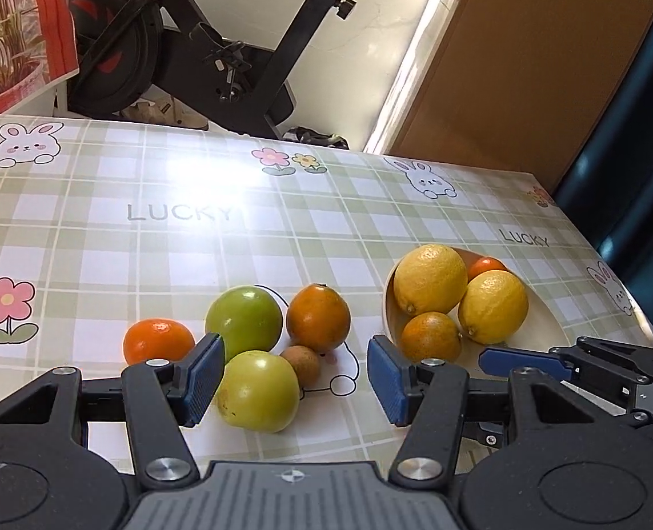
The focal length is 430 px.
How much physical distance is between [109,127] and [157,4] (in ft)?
2.42

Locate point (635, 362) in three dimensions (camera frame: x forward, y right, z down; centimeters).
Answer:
(19.0, 17.4, 5.7)

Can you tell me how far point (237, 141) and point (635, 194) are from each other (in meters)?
0.64

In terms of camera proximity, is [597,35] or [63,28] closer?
[597,35]

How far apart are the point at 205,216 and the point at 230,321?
136 millimetres

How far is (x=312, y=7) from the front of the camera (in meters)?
0.84

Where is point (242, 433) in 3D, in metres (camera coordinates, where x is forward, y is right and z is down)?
(0.230, -0.047, 0.098)

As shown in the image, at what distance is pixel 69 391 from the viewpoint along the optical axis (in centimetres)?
7.9

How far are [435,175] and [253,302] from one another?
374 millimetres

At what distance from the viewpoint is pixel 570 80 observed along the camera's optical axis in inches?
22.65

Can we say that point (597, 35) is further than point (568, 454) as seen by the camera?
Yes

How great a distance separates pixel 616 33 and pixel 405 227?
0.52 m

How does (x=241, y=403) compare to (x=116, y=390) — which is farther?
(x=241, y=403)

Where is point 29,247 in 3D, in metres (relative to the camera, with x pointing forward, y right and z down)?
(0.255, -0.214, -0.010)

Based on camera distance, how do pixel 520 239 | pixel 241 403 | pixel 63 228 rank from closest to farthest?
pixel 241 403, pixel 63 228, pixel 520 239

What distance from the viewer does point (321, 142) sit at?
1305 mm

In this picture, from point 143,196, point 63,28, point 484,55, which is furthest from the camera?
point 63,28

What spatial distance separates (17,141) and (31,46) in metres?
0.70

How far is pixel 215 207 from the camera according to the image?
35.5cm

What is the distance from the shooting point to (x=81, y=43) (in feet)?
3.06

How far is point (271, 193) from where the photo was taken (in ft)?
1.30

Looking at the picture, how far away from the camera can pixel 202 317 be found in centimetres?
27.5

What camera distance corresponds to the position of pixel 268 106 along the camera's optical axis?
1034mm
